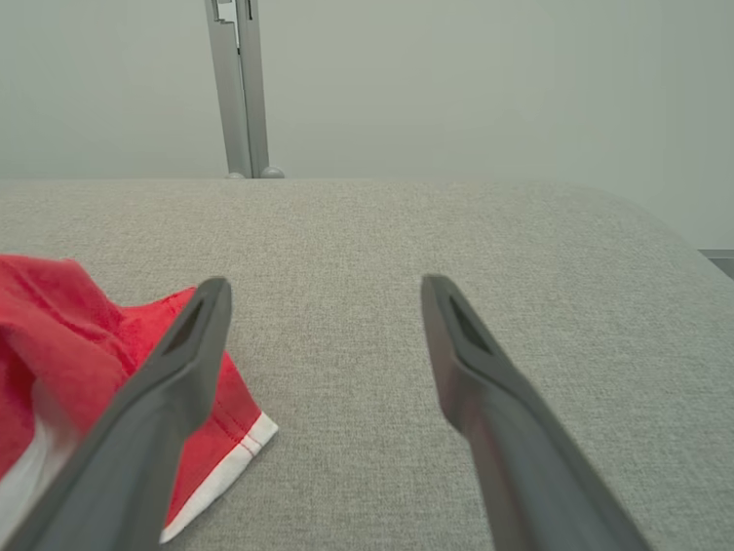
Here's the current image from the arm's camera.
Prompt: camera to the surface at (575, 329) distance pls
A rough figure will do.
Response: 28 cm

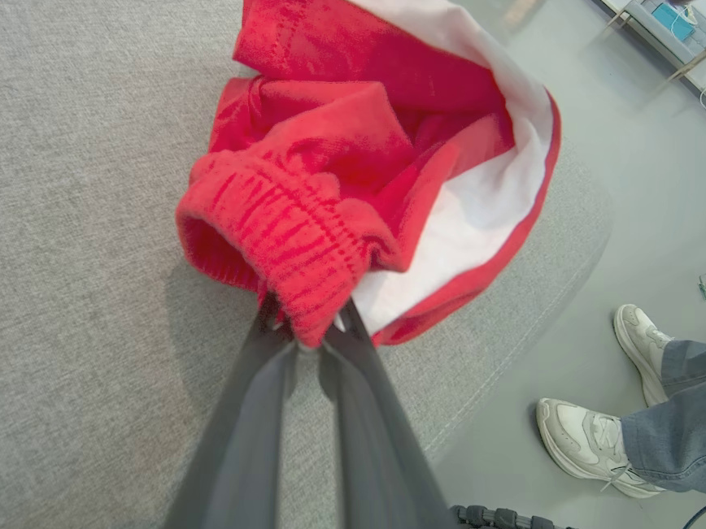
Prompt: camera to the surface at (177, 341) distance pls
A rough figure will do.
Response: 13 cm

